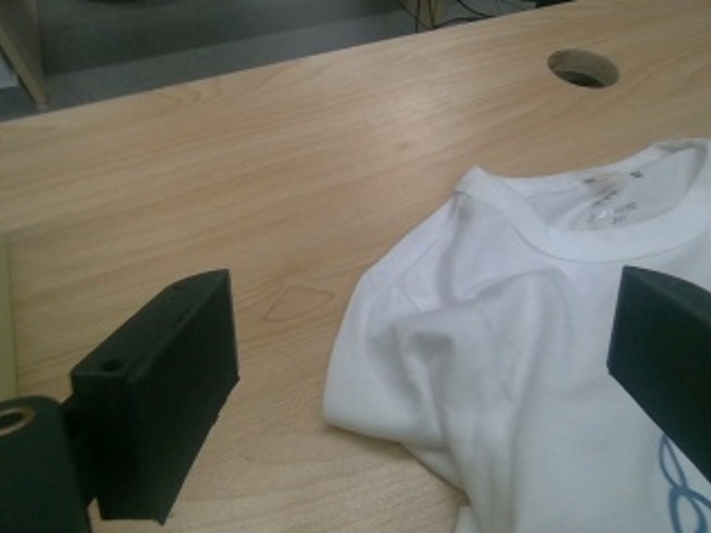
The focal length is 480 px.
which one is more distant point (403, 45) or the sleeve located at (425, 343) -> Point (403, 45).
which one is more distant point (138, 132) or the collar located at (601, 212) -> Point (138, 132).
which one is more distant point (549, 269) or the table located at (583, 67) -> The table located at (583, 67).
which one is more distant point (96, 27) or point (376, 49) -> Point (96, 27).
which one is more distant point (281, 240) or point (505, 32) -> Point (505, 32).
